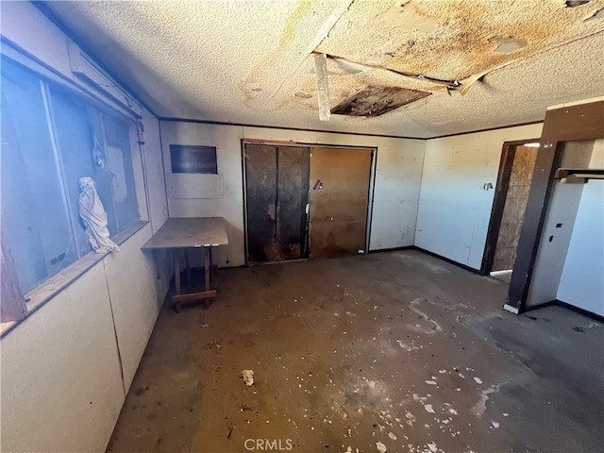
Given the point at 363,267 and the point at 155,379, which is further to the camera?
the point at 363,267

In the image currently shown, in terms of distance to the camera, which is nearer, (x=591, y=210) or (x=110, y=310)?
(x=110, y=310)

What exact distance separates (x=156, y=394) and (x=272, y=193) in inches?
115

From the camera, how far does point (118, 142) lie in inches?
80.8

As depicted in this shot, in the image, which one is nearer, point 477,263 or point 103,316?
point 103,316

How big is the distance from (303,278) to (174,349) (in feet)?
6.30

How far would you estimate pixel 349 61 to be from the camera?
154 cm

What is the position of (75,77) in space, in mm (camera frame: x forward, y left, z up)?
(1327, 1246, 816)

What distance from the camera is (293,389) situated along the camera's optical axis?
1794mm

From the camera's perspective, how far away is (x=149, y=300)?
234 centimetres

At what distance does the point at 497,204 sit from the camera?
3625 mm

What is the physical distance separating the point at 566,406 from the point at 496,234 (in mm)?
2603

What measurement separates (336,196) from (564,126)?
9.26 feet

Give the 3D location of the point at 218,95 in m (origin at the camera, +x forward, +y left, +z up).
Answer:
(2.27, 0.78, 1.23)

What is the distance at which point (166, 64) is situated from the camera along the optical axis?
5.19ft

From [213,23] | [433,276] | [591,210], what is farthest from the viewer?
[433,276]

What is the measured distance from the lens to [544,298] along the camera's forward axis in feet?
9.68

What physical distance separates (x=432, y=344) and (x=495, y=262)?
8.42 ft

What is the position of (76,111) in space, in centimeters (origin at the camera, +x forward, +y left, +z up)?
(148, 138, 70)

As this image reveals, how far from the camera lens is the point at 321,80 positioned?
1.56 m

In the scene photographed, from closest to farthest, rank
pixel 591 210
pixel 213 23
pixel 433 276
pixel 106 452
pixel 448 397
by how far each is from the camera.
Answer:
pixel 213 23 → pixel 106 452 → pixel 448 397 → pixel 591 210 → pixel 433 276

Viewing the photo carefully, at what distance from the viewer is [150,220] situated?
102 inches

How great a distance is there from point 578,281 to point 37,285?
4.80 meters
